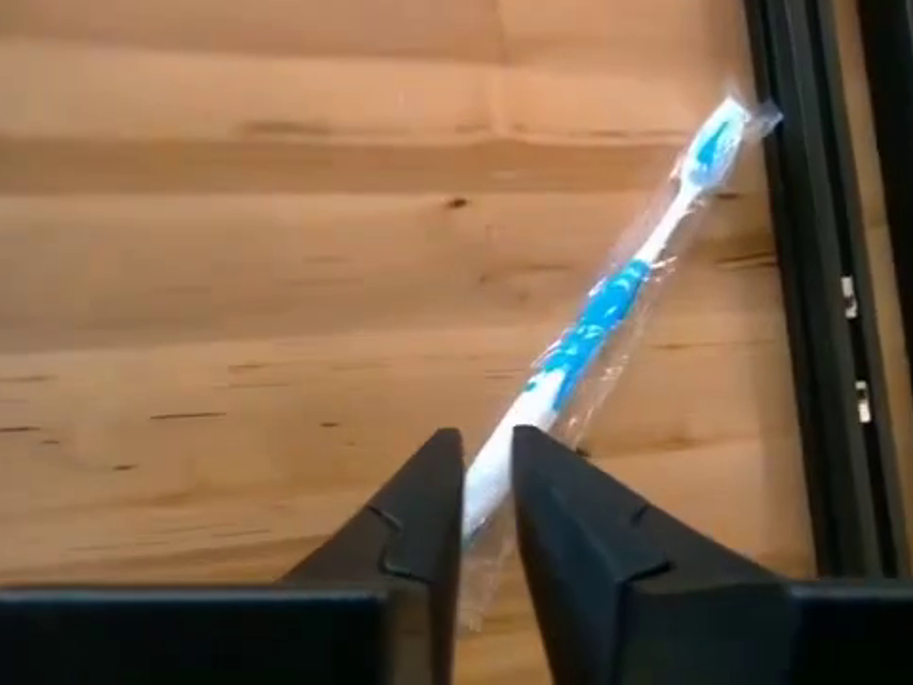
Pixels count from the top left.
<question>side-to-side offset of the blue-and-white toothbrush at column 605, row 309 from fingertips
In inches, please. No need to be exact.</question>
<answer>From here, 2 in right.</answer>
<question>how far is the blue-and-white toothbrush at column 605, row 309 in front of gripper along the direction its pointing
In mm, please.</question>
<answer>107 mm more.</answer>
